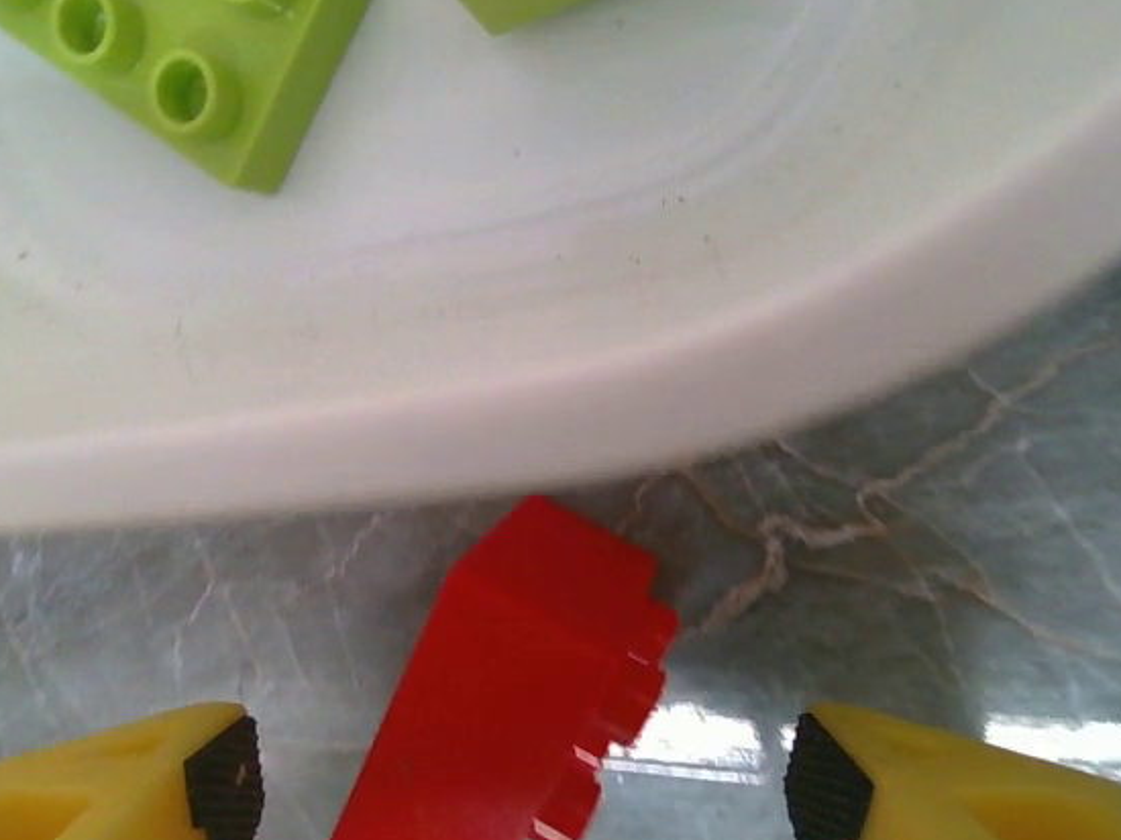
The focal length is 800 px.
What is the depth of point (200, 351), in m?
0.11
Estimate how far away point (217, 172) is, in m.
0.10
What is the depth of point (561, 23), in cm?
9.2
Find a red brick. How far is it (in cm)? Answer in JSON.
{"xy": [502, 771], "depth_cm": 8.1}
